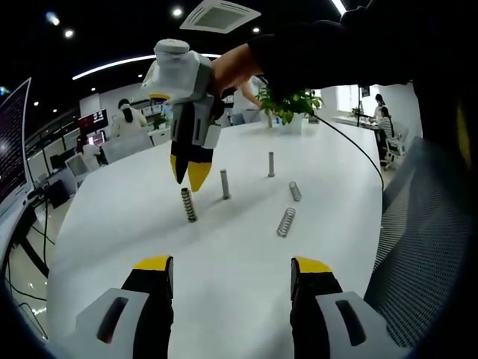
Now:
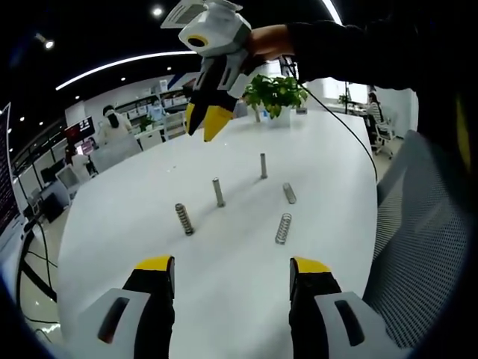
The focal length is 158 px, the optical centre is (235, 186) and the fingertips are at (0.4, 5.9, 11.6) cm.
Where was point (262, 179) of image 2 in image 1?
[269, 178]
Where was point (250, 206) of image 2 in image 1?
[255, 200]
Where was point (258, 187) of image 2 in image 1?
[265, 184]
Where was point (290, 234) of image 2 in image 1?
[292, 228]
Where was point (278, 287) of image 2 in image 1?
[279, 281]
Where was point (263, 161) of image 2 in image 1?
[271, 160]
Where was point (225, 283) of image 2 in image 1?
[225, 275]
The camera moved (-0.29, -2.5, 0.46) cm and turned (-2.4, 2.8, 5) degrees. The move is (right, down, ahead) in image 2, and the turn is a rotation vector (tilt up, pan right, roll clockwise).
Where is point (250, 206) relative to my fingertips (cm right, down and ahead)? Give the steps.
In image 1: (255, 200)
Lens distortion: small
With the camera's turn undone = (255, 200) rotated by (2.4, -2.8, -5) degrees = (248, 192)
Parallax in y = 192 − 206 = -14 px
Pixels from centre = 192 − 186 = 6 px
Depth = (focal length × move down − pixels from centre × move ahead) / parallax = (158 × (-2.5) − 6 × 0.46) / (-14) = (-395 − 2.76) / (-14) = -397.76 / (-14) = 28.4 cm
Right of the camera = (x − centre x) × depth / focal length = (250 − 235) × 28.4 / 158 = 2.7 cm
Down from the camera = (y − centre y) × depth / focal length = (206 − 186) × 28.4 / 158 = 3.6 cm
From the fingertips = (right, down, depth) − fingertips = (2.7, 3.6, 28.4) − (0.4, 5.9, 11.6) = (2.3, -2.3, 16.8) cm
Would closing now pinch that exact spot? no
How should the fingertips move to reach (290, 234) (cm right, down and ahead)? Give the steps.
In image 1: (292, 228)
Lens distortion: too large to triangulate
Estimated depth ≈ 21.4 cm
Right of the camera ≈ 8.0 cm
Down from the camera ≈ 7.1 cm
From the fingertips = (right, down, depth) − fingertips = (8.0, 7.1, 21.4) − (0.4, 5.9, 11.6) = (7.6, 1.2, 9.8) cm
Would closing now pinch that exact spot? no
